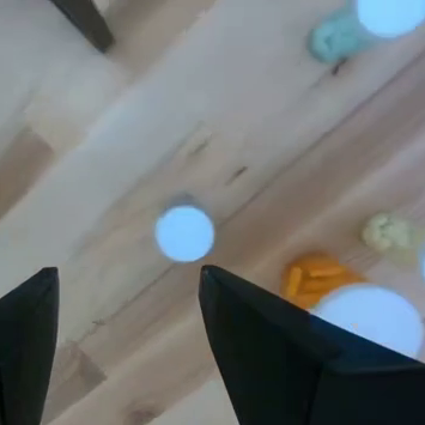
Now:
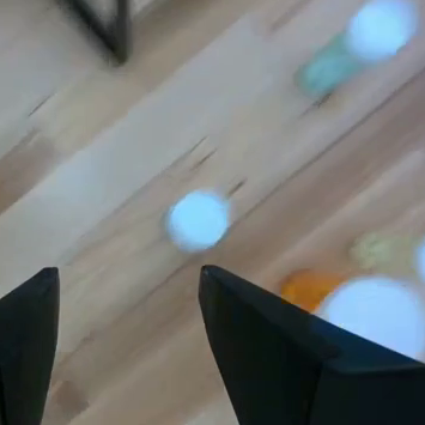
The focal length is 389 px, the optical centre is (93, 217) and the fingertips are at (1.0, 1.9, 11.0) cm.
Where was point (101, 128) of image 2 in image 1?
[92, 121]
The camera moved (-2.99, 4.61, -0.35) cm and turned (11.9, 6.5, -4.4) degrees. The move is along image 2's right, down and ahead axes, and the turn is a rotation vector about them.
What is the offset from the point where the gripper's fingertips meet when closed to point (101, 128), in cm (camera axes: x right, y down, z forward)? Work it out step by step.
Match in image 1: (92, 121)
Lens distortion: small
Corrected for the turn = (92, 121) rotated by (-11.9, -6.5, 4.4) degrees = (52, 202)
Parallax in y = 202 - 128 = 74 px
Pixels from centre = 202 - 217 = -15 px
Depth = (focal length * move down - pixels from centre * move ahead) / parallax = (389 * 4.61 - (-15) * (-0.35)) / 74 = (1793.29 - 5.25) / 74 = 1788.04 / 74 = 24.2 cm
Right of the camera = (x - centre x) * depth / focal length = (101 - 93) * 24.2 / 389 = 0.5 cm
Down from the camera = (y - centre y) * depth / focal length = (128 - 217) * 24.2 / 389 = -5.5 cm
Offset = (right, down, depth) - fingertips = (0.5, -5.5, 24.2) - (1.0, 1.9, 11.0) = (-0.5, -7.4, 13.2) cm
Would closing now pinch that exact spot? no
